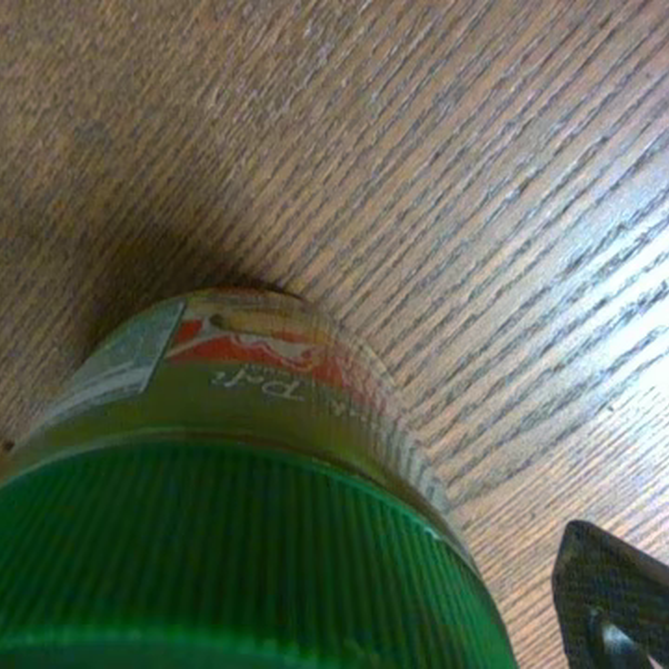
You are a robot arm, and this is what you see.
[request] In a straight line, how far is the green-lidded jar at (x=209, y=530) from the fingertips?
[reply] About 2.1 inches from the green-lidded jar at (x=209, y=530).
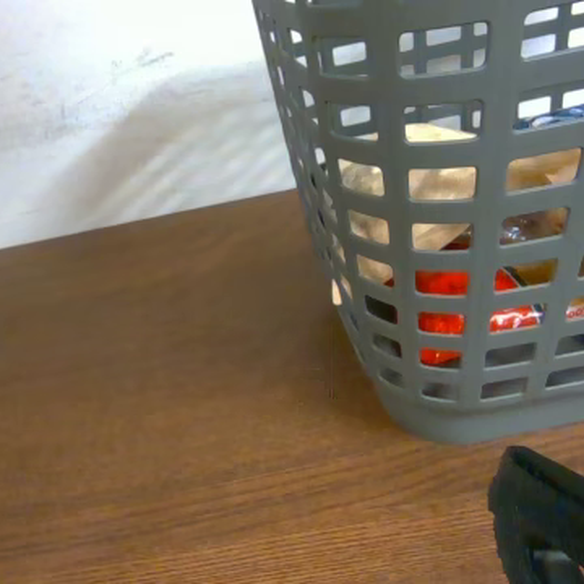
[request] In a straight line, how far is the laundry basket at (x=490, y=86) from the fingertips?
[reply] About 5.7 inches from the laundry basket at (x=490, y=86).
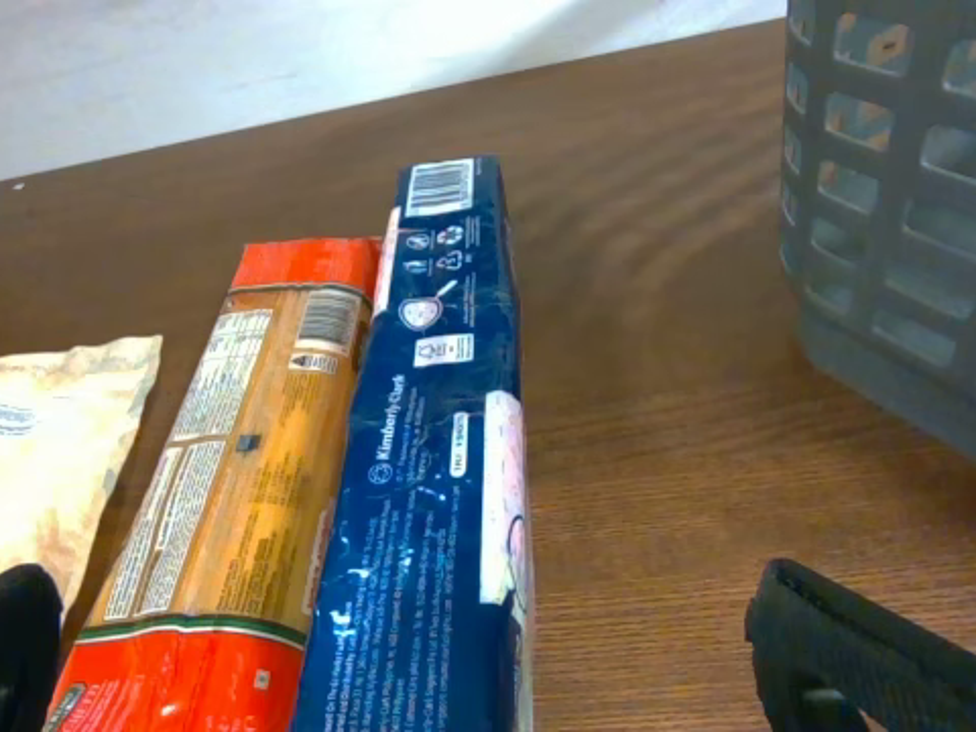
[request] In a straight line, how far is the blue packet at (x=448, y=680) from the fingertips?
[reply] About 1.3 inches from the blue packet at (x=448, y=680).
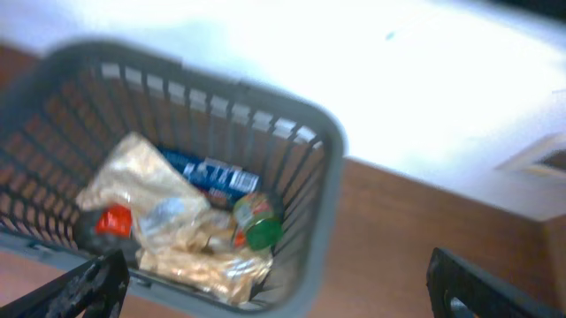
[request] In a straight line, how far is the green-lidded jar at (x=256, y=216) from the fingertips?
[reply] About 15.8 inches from the green-lidded jar at (x=256, y=216).
